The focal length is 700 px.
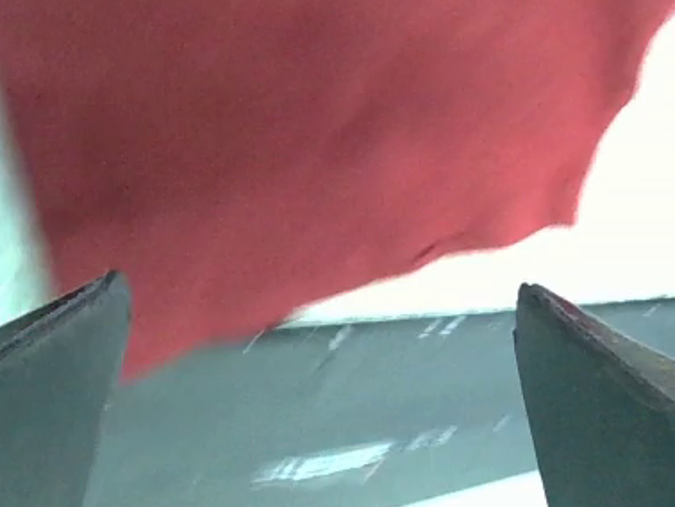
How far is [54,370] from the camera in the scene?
0.11 m

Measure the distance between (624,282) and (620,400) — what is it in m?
0.24

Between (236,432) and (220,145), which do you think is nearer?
(220,145)

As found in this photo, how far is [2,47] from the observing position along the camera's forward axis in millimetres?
140

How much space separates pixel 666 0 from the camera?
8.52 inches

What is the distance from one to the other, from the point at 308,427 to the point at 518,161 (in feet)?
0.41

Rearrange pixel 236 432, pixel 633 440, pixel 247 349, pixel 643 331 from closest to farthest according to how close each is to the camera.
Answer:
pixel 633 440
pixel 247 349
pixel 236 432
pixel 643 331

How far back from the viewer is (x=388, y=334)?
10.17 inches

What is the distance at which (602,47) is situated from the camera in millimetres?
217

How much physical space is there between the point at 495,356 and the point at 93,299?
0.21m

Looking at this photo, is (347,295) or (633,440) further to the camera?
(347,295)

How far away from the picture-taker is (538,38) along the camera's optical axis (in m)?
0.20

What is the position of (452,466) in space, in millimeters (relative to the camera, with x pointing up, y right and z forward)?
(-101, 55, 338)

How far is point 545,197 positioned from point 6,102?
17.9 centimetres

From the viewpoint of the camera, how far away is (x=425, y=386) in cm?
28.8

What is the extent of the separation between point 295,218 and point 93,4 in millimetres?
84

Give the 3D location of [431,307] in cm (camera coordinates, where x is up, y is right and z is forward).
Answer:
(-2.0, 3.5, 26.2)

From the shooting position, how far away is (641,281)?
323mm

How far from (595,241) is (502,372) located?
0.07 metres

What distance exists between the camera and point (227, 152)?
180mm

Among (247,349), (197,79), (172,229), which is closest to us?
(197,79)

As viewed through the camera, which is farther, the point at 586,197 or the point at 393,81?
the point at 586,197

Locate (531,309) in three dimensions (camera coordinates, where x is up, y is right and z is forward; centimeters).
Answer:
(-1.1, 3.8, 13.6)
